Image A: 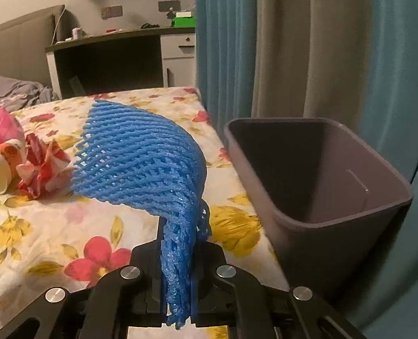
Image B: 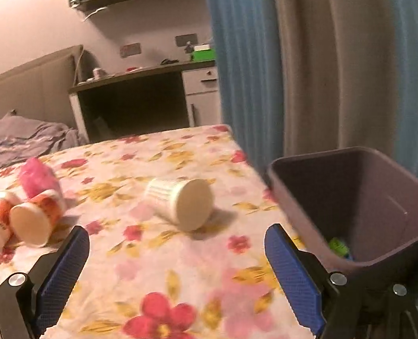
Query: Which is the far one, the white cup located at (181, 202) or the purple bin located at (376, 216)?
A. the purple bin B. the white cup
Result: A
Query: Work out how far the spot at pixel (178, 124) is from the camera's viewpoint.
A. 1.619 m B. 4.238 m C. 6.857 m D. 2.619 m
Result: A
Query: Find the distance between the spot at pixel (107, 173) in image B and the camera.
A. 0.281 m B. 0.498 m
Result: B
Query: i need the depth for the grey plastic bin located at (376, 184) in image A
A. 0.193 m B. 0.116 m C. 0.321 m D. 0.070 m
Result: C
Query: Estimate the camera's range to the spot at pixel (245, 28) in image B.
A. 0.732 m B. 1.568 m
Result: A
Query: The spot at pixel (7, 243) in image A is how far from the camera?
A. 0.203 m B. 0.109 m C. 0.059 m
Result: A
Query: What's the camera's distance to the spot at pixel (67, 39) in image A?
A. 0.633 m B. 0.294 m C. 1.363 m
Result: C
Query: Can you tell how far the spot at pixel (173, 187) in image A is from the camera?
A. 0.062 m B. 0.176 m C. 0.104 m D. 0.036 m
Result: C
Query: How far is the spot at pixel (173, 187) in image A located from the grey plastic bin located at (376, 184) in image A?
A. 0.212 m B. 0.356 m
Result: B
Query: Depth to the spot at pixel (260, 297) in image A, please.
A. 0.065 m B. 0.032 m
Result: A
